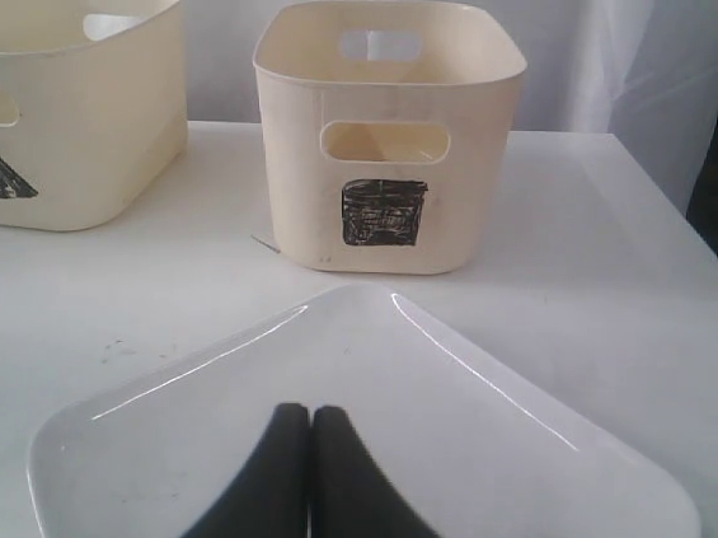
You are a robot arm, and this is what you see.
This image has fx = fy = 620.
the white plate at [544, 499] sideways correction: Right: 0.115 meters
fingertip approach distance the white plate at [544, 499]: 0.144 meters
required vertical TCP shift to the white plate at [544, 499], wrist frame: Down: 0.134 meters
